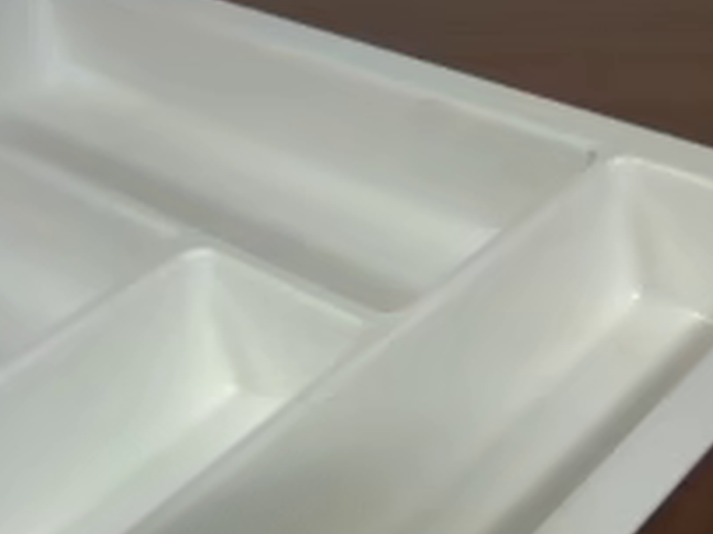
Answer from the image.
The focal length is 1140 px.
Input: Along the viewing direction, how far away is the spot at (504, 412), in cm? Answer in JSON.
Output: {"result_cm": 33}
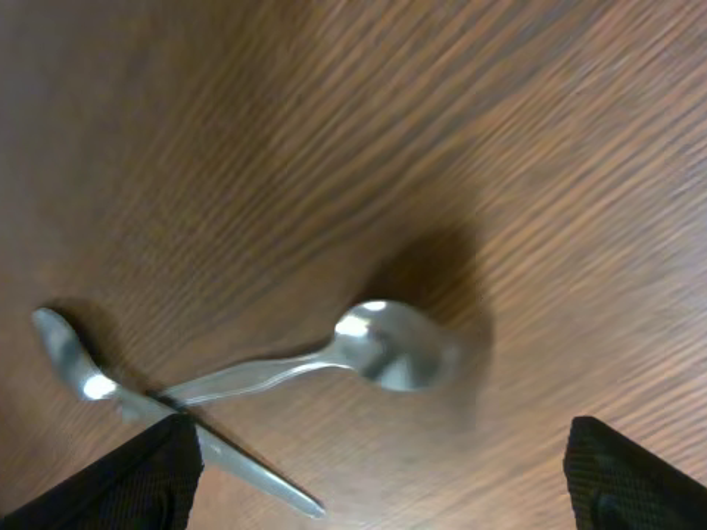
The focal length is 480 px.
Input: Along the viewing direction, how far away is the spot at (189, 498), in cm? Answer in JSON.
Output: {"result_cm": 9}
